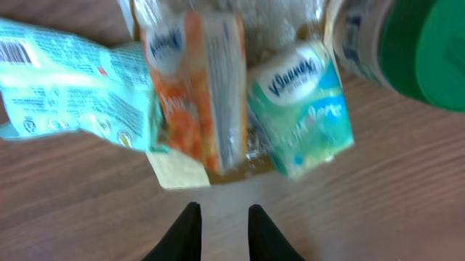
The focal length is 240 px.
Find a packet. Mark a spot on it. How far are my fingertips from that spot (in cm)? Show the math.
Where the fingertips would meet: at (229, 216), depth ≈ 9.5 cm
Packet: at (299, 116), depth ≈ 13.5 cm
Ahead = object depth - fingertip depth = 13.5 - 9.5 = 4.0 cm
Right of the fingertips ≈ 4.0 cm
Down from the fingertips ≈ -4.2 cm
Distance = √(ahead² + right² + down²) = √(4.0² + 4.0² + (-4.2)²) = 7.0 cm
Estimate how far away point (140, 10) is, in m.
0.14
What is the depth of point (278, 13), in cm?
14.8
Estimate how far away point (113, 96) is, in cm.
14.7
